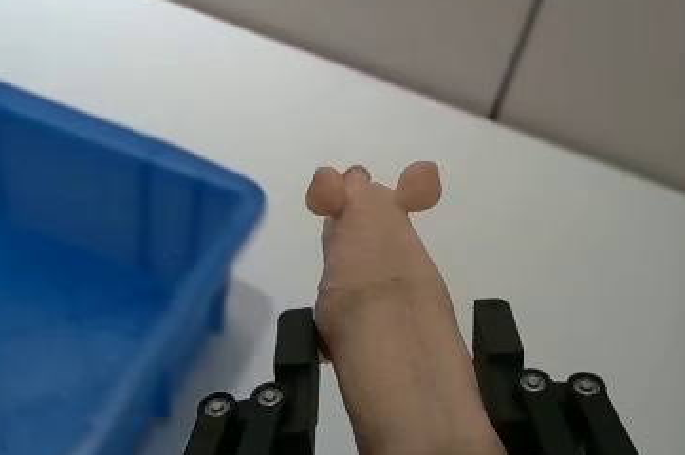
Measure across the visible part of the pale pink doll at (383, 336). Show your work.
True span ≈ 2.9 cm
Edges: (325, 350), (456, 319)
Apparent span = √((456 - 325)² + (350 - 319)²) = 135 px
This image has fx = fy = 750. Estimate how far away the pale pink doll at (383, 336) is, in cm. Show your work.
Distance = focal length · true span / apparent span = 750 · 2.9 / 135 = 16.1 cm
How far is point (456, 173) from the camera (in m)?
0.46
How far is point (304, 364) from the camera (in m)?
0.15
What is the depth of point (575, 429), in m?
0.14
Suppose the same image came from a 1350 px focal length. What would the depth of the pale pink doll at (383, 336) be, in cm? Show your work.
Distance = focal length · true span / apparent span = 1350 · 2.9 / 135 = 29.0 cm
